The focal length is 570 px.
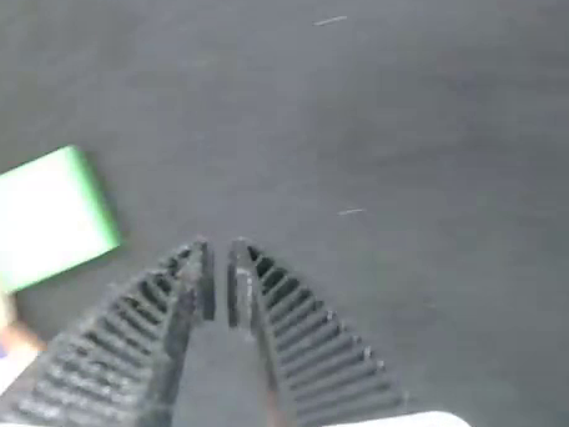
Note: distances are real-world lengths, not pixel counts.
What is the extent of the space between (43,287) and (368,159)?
0.116 metres

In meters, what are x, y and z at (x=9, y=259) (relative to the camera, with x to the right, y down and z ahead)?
(-0.087, 0.015, 0.177)

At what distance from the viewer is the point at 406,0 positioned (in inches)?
7.16

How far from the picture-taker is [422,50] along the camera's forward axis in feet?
0.601

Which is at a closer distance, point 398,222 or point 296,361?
point 296,361

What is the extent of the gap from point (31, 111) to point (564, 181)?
0.175m

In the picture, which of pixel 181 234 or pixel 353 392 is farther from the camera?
pixel 181 234

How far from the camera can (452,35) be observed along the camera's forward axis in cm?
18.3

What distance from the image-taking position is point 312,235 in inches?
7.38

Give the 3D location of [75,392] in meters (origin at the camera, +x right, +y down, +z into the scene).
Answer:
(-0.031, 0.027, 0.084)

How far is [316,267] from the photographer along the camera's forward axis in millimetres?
188

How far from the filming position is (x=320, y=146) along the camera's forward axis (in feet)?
0.607

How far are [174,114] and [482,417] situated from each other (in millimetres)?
141

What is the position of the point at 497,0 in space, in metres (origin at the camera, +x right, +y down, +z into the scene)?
(0.068, -0.068, 0.182)

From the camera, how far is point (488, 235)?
188 mm

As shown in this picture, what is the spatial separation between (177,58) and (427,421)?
14.0 centimetres

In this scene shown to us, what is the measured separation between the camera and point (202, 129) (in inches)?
7.25

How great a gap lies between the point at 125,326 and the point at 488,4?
0.499 feet

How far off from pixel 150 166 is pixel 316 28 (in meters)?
0.071

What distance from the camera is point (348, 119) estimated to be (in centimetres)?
18.5

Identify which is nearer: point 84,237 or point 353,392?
point 353,392
